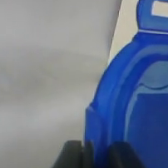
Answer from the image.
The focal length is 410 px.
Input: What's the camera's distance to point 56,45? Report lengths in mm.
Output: roughly 518 millimetres
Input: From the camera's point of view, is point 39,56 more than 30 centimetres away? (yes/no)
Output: yes
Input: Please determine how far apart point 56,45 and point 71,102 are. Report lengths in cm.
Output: roughly 8.4 centimetres
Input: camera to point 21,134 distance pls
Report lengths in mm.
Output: roughly 533 millimetres
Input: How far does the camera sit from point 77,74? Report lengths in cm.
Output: roughly 54.6 centimetres
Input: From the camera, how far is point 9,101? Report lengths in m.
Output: roughly 0.511 metres
